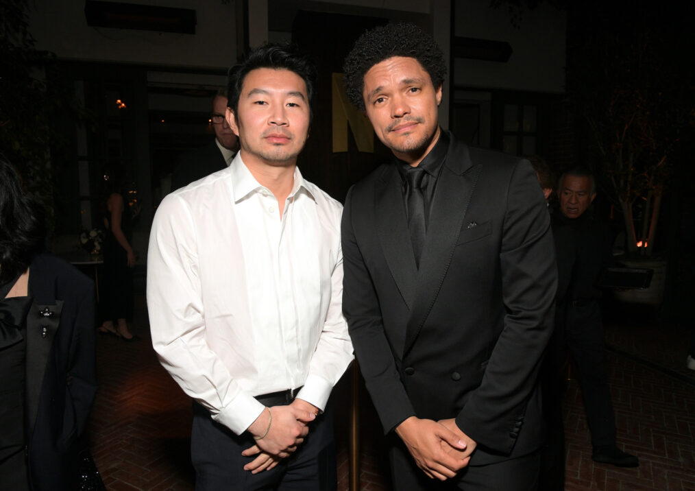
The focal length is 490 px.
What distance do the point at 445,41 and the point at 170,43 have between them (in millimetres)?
4577

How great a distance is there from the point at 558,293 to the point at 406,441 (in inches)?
68.0

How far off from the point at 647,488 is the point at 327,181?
3.61m

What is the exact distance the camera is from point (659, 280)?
673cm

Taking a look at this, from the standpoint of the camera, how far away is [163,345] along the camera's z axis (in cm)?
155

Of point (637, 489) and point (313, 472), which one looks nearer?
point (313, 472)

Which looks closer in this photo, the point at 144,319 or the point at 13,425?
the point at 13,425

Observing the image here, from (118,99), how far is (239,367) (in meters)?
7.52

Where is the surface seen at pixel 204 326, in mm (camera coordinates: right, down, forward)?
(-476, 270, 1624)

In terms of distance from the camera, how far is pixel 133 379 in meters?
4.81

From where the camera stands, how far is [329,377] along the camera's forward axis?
1.76 meters

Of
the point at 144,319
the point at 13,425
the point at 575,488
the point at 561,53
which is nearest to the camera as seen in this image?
the point at 13,425

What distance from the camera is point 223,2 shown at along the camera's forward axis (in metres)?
7.59

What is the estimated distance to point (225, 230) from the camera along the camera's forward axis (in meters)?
1.65

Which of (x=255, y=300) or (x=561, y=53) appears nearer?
(x=255, y=300)

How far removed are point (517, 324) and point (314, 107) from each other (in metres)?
1.11

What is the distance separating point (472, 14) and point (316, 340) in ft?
27.3

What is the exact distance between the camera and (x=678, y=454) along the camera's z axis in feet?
11.1

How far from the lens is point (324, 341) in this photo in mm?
1865

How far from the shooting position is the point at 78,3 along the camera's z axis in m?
7.15

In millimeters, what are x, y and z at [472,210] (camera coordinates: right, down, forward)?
(405, -112, 1580)

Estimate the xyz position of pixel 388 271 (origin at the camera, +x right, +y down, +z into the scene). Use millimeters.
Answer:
(141, 89, 1688)

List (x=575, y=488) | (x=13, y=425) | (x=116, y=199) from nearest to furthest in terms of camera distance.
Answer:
(x=13, y=425) < (x=575, y=488) < (x=116, y=199)
